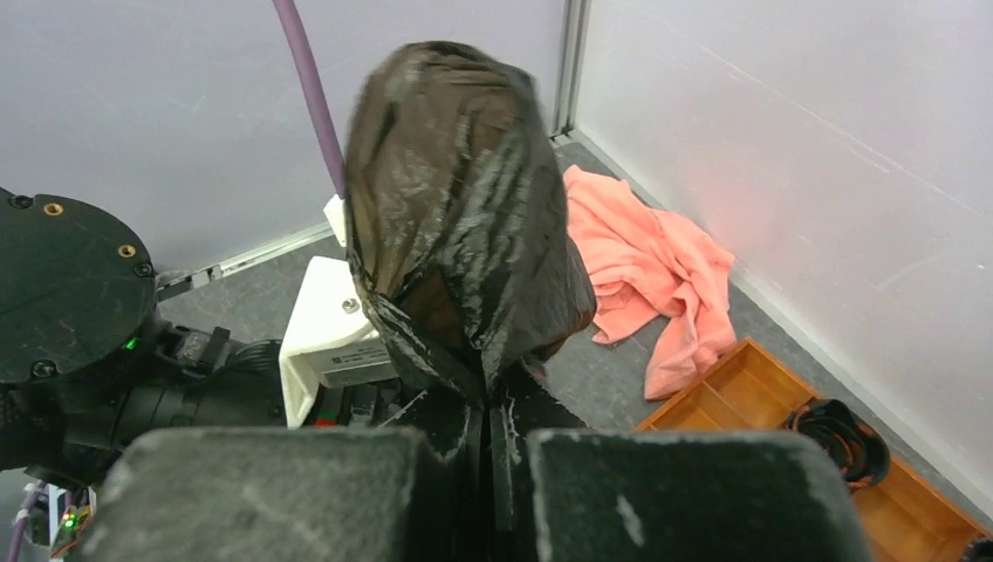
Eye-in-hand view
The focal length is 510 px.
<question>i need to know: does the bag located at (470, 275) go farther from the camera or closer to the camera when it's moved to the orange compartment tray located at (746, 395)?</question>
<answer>farther</answer>
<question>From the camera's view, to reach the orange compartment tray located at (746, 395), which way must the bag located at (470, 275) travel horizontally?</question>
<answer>right</answer>
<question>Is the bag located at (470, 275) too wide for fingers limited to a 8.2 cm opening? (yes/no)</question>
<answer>no</answer>
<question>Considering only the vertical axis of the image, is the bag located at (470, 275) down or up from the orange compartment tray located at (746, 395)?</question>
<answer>up</answer>
